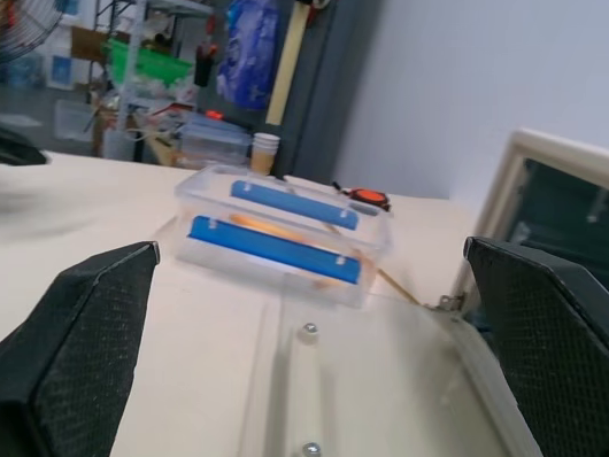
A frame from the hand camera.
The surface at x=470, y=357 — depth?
Approximately 33.3 cm
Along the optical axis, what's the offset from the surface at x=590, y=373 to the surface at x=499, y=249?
Approximately 2.5 cm
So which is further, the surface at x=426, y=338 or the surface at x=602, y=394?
The surface at x=426, y=338
